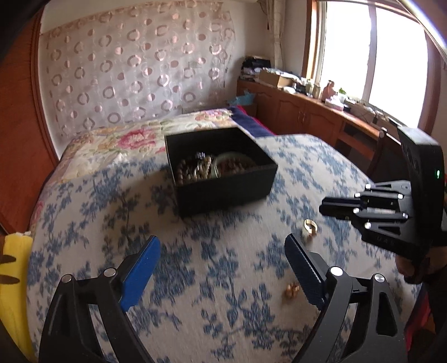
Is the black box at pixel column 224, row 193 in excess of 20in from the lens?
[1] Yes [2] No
2

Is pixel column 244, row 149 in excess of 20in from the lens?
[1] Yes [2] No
2

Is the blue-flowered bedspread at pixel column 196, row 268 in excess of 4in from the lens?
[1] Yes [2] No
1

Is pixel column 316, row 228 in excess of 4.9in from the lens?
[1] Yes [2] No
1

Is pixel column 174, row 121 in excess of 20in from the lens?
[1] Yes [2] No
1

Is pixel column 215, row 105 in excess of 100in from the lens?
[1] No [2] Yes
1

